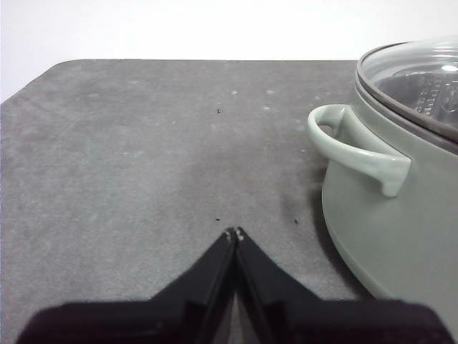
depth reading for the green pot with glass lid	17.6 cm
